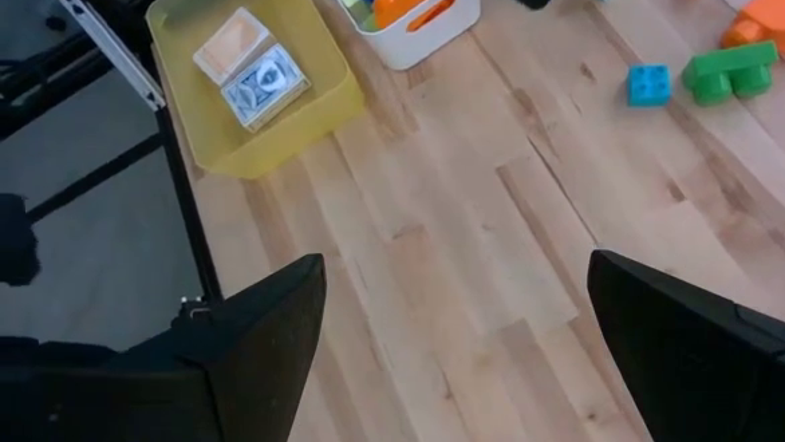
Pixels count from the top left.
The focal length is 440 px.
1. Is it wrong to say the orange block at pixel (781, 18) isn't to the right of the blue block at pixel (650, 91)?
yes
2. Moving from the blue block at pixel (650, 91) to the orange block at pixel (781, 18), does the horizontal pixel coordinate increase?
yes
